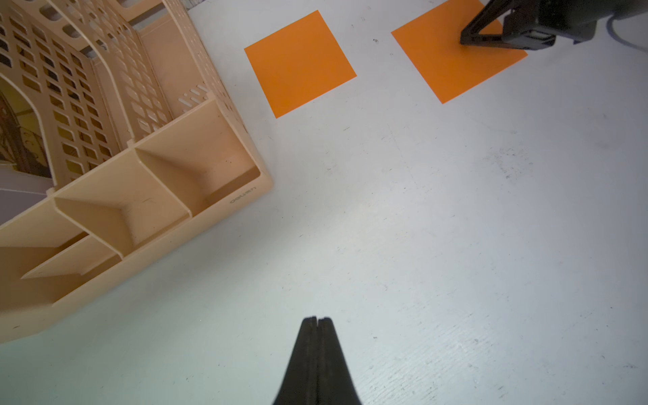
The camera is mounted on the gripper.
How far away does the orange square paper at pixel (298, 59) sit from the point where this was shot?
About 12.3 inches
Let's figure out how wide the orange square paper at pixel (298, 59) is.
About 4.6 inches
